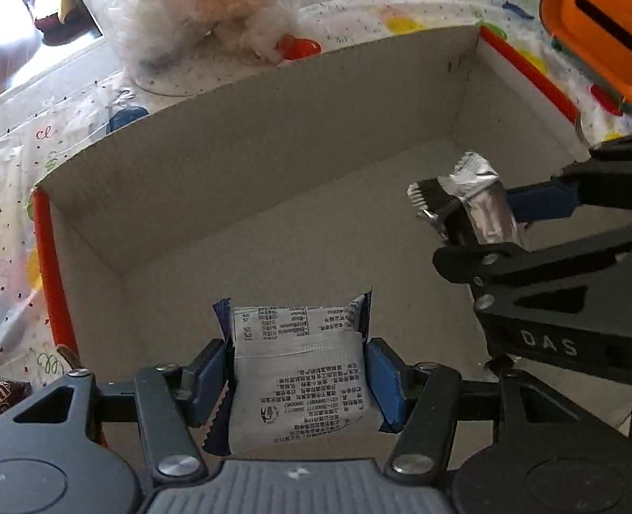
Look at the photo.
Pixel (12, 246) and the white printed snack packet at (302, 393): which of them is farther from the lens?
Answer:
pixel (12, 246)
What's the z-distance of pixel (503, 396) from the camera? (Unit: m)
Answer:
0.082 metres
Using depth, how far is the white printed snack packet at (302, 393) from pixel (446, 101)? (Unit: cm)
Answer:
22.9 centimetres
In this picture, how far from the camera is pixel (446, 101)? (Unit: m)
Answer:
0.267 metres
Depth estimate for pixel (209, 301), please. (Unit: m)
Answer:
0.246 metres
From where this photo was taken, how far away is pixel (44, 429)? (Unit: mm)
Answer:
60 millimetres
